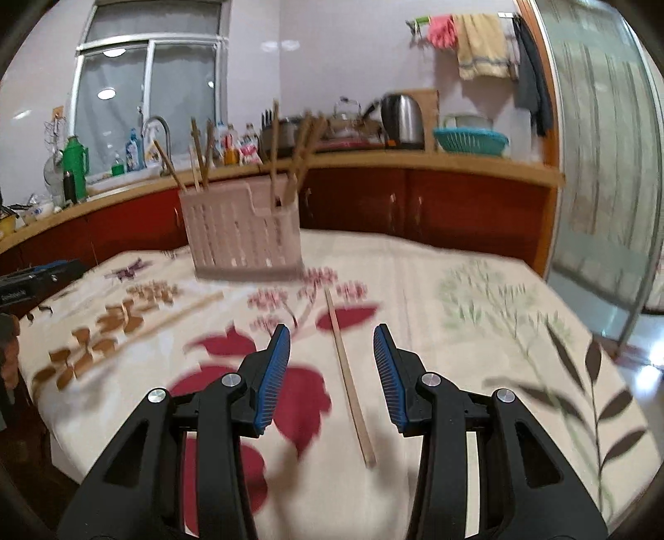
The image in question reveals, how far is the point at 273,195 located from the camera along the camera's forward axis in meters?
0.335

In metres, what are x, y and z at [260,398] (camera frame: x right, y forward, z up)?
(-0.023, 0.073, -0.042)

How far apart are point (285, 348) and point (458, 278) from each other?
32.2cm

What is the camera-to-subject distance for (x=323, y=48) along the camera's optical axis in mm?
1207

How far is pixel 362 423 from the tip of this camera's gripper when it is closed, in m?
0.077

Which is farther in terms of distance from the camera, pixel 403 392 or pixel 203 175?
pixel 203 175

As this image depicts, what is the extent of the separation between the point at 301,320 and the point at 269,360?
0.629 ft

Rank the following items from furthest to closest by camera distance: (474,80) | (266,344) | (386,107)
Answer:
1. (474,80)
2. (386,107)
3. (266,344)

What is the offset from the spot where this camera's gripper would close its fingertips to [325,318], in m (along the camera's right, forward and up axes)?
(-0.009, 0.154, -0.020)

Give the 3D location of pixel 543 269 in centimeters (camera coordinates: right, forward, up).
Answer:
(55.5, 51.0, -0.4)

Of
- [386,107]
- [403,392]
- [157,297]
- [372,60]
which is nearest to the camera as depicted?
[403,392]

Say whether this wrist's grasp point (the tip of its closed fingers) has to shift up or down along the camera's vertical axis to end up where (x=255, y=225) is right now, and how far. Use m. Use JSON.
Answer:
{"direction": "up", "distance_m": 0.094}

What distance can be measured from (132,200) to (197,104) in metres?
1.112

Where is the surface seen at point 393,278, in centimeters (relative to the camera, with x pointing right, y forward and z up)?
(8.7, 36.6, -1.6)

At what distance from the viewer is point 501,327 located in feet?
0.785

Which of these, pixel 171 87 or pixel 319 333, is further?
pixel 171 87

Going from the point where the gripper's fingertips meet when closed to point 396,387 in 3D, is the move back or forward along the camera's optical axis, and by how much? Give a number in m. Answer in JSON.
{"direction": "back", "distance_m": 0.051}

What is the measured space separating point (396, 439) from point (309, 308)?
0.627 feet

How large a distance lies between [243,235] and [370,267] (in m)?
0.202

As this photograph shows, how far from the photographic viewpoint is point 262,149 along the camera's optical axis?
1.228 m

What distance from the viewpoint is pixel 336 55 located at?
117.7 cm

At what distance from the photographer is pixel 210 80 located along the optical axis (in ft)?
4.336

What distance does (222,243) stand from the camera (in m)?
0.353

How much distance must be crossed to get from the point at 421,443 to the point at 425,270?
0.290m

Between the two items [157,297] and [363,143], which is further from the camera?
[363,143]

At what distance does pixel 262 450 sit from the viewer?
13.6cm

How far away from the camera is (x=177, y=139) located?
1306 millimetres
